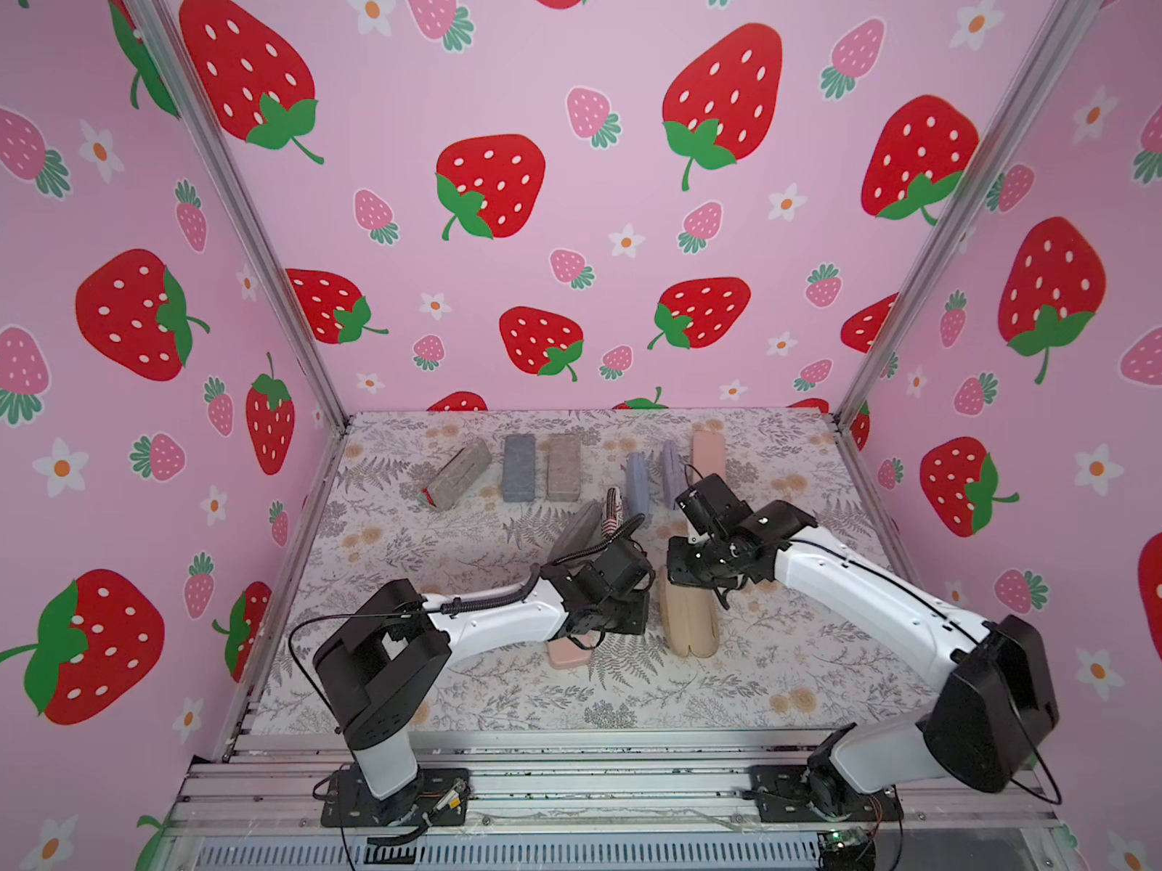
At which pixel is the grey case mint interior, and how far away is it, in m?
(563, 469), 1.105 m
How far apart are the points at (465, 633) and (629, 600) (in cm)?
34.4
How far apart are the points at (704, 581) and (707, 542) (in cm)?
5.6
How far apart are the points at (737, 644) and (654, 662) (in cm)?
14.6
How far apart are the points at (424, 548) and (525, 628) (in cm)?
50.6
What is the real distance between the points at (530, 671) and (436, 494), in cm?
36.9
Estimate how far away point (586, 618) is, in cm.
63.5
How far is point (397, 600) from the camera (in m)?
0.491
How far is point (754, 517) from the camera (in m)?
0.607
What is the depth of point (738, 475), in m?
1.132
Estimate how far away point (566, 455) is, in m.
1.133
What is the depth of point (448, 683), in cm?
86.0
